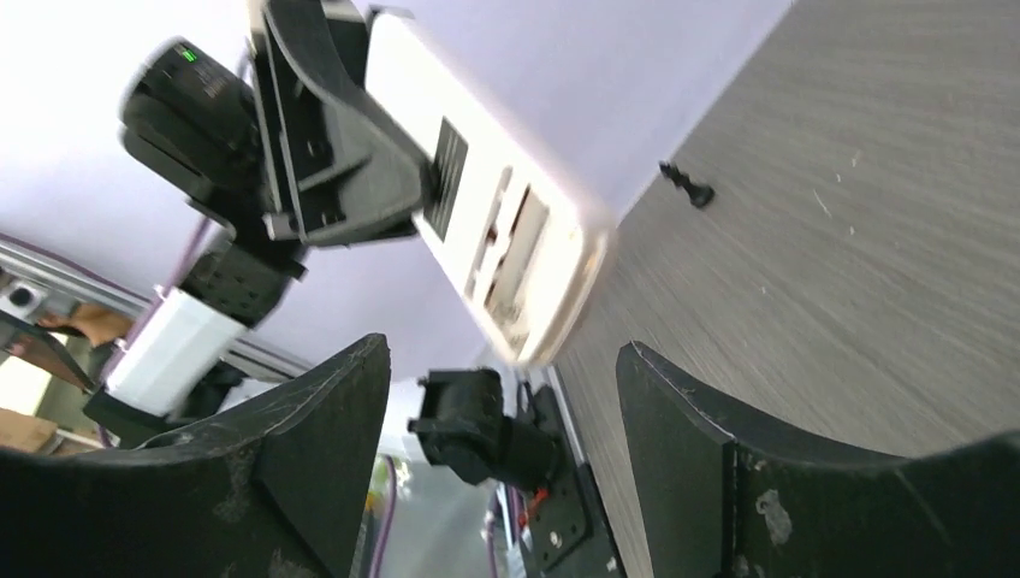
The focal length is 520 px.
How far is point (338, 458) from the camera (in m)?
0.105
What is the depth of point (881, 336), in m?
0.314
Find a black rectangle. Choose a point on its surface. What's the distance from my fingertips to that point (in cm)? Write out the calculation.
Where the fingertips would meet: pixel (502, 349), depth ≈ 14.9 cm
Black rectangle: pixel (451, 147), depth ≈ 15.3 cm
Ahead = object depth - fingertip depth = 15.3 - 14.9 = 0.4 cm
Right of the fingertips ≈ -1.5 cm
Down from the fingertips ≈ -5.9 cm
Straight-line distance = √(ahead² + right² + down²) = √(0.4² + (-1.5)² + (-5.9)²) = 6.1 cm
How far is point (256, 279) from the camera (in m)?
0.326
